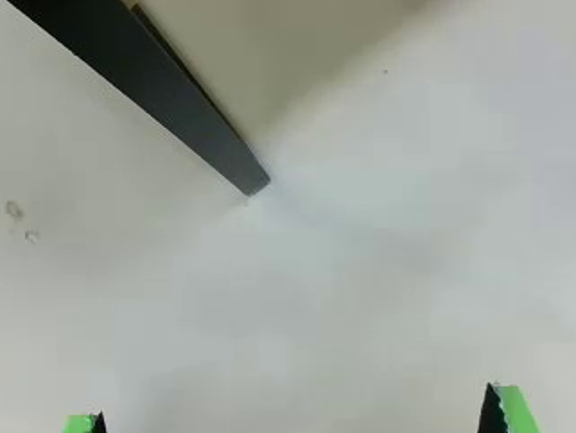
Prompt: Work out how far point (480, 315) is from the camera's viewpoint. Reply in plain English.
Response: The depth of point (480, 315) is 230 millimetres.

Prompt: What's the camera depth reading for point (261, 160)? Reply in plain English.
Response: Point (261, 160) appears at a camera distance of 240 millimetres.

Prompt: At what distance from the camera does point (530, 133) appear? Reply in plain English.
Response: Point (530, 133) appears at a camera distance of 238 millimetres.

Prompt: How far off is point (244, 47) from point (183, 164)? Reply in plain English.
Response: Going straight from point (183, 164) to point (244, 47) covers 51 millimetres.

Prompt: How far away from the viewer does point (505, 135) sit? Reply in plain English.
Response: From where the picture was taken, point (505, 135) is about 238 millimetres away.

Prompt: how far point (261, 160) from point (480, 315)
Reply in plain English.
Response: As the crow flies, point (261, 160) to point (480, 315) is 99 millimetres.

